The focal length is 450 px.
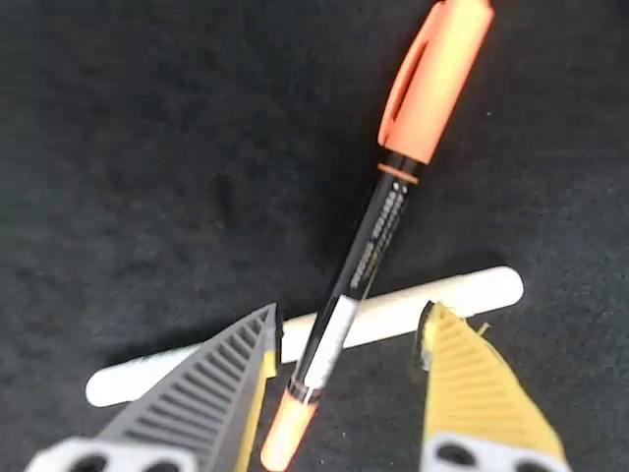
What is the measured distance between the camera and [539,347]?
152 mm

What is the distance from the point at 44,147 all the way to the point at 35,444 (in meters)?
0.132

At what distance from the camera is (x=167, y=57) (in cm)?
12.8

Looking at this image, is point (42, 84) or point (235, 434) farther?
point (42, 84)

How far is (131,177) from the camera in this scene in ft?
0.465

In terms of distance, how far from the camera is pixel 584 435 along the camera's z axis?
0.539 feet

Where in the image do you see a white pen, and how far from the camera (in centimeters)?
[470, 291], 13.7 centimeters

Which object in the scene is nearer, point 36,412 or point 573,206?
point 573,206

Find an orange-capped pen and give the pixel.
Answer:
(378, 226)

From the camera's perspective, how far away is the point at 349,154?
13.3cm

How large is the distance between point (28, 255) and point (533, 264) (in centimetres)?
16.8

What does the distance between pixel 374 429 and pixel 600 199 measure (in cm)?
11.1

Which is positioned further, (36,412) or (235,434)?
(36,412)

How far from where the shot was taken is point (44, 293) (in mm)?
161

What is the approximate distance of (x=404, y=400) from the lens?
6.50 inches

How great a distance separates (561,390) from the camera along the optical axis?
6.20 inches

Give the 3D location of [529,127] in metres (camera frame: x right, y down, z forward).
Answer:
(0.063, -0.029, 0.126)

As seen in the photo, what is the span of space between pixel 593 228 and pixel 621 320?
36 mm

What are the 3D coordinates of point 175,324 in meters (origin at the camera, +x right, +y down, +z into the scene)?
(-0.046, 0.033, 0.160)
